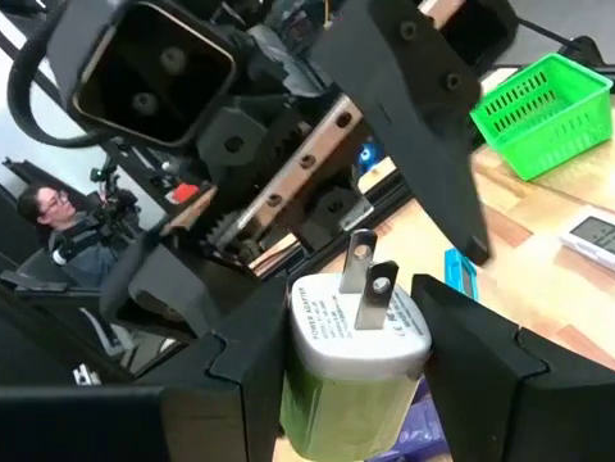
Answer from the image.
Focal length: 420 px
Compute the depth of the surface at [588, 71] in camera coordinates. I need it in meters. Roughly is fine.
0.40 meters
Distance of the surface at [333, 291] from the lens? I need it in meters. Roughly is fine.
0.10 meters
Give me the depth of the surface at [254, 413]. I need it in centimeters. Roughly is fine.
7 centimeters
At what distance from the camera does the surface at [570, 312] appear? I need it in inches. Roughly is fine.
11 inches
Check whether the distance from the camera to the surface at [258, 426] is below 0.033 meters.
No
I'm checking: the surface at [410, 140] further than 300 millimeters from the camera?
No
